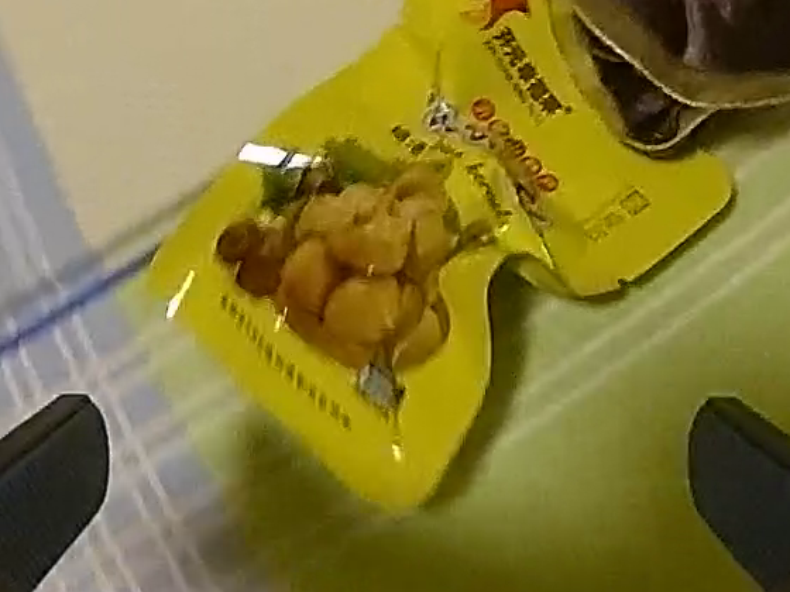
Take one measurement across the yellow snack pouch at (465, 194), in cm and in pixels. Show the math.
Real span ≈ 9.4 cm
Edges: (256, 400), (579, 83)
Span in the image = √((579 − 256)² + (400 − 83)²) = 453 px
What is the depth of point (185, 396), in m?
0.206
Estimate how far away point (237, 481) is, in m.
0.197
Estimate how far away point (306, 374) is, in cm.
19.1
